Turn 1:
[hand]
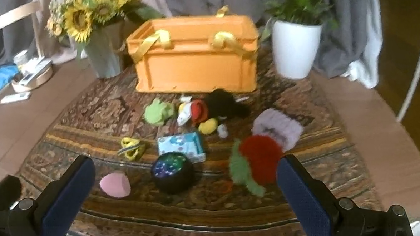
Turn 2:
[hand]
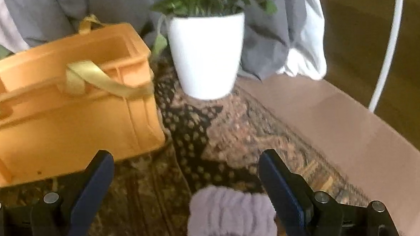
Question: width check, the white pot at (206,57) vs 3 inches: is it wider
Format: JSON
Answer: {"value": true}

